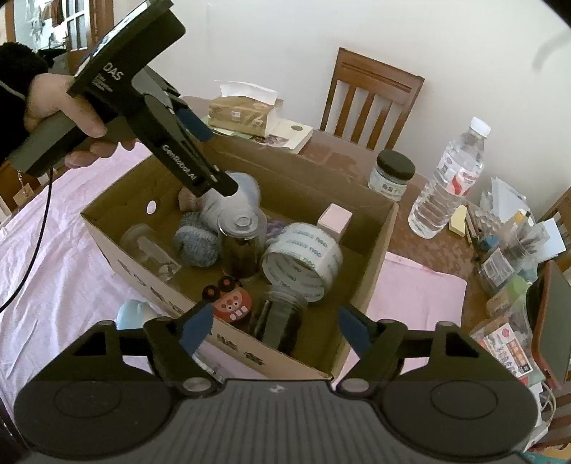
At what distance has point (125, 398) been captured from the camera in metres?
0.042

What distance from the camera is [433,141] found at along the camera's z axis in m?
1.056

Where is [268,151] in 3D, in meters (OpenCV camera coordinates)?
(-0.021, -0.106, 0.341)

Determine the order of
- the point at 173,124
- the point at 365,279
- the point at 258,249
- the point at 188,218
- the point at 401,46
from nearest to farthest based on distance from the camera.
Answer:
the point at 173,124 < the point at 365,279 < the point at 258,249 < the point at 188,218 < the point at 401,46

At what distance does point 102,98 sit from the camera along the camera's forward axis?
0.125 m

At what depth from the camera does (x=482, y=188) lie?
104.6 cm

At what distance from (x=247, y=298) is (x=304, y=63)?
3.992 feet

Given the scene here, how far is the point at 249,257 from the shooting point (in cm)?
28.4

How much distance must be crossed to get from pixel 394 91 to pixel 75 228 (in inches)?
46.29

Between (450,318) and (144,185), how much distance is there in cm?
46.1

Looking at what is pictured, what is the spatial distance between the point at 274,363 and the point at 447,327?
0.495 feet

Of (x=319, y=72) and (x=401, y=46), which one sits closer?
(x=401, y=46)

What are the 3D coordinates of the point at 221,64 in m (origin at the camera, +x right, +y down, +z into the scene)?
(-0.348, -0.951, 1.268)

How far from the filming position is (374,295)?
33.5cm

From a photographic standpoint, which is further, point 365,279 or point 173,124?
point 365,279

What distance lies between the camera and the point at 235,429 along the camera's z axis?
0.131ft

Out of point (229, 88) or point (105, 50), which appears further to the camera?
point (229, 88)

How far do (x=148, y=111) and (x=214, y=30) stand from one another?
145.9 centimetres

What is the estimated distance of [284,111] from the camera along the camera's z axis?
1322mm

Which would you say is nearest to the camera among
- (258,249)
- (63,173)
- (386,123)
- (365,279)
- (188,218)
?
(365,279)

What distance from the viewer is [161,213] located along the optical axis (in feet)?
1.181

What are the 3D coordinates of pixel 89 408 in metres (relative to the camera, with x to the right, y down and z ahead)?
(-0.041, 0.037, 0.036)

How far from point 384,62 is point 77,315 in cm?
129.6
